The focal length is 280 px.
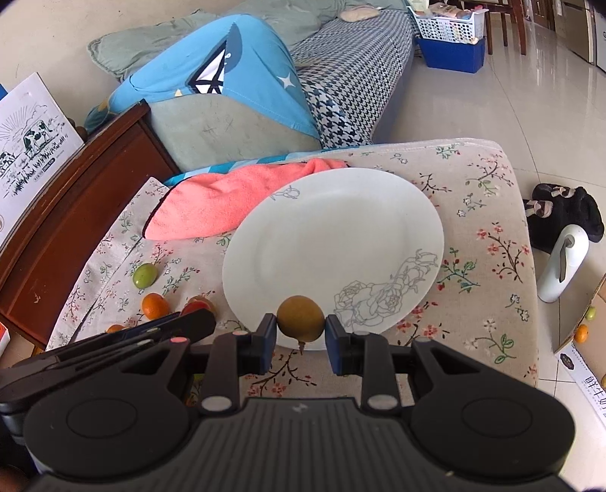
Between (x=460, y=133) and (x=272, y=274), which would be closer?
(x=272, y=274)

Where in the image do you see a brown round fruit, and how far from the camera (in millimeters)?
(301, 320), 138 millimeters

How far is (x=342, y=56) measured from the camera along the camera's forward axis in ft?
1.942

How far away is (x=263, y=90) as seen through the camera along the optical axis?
0.350 m

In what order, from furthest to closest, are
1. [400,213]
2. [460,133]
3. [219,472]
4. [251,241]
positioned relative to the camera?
[460,133], [251,241], [400,213], [219,472]

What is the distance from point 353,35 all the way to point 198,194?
2.977 feet

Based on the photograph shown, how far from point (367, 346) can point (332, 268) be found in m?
0.161

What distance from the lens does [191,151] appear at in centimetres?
51.3

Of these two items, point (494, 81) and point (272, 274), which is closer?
point (272, 274)

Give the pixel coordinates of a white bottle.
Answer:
(563, 261)

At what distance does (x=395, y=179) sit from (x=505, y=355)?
199 millimetres

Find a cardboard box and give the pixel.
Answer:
[591, 341]

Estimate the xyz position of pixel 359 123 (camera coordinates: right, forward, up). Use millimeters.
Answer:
(128, 547, 281)

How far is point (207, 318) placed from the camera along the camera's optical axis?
142 millimetres

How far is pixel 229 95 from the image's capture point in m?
0.368

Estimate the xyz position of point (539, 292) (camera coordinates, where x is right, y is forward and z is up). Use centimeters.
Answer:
(49.8, 42.2, -7.8)

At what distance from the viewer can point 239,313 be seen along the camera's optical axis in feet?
0.772

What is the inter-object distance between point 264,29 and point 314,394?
42.7 centimetres

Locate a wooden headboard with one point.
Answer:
[76,197]

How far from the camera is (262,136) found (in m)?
0.423

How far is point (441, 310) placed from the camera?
0.629 ft
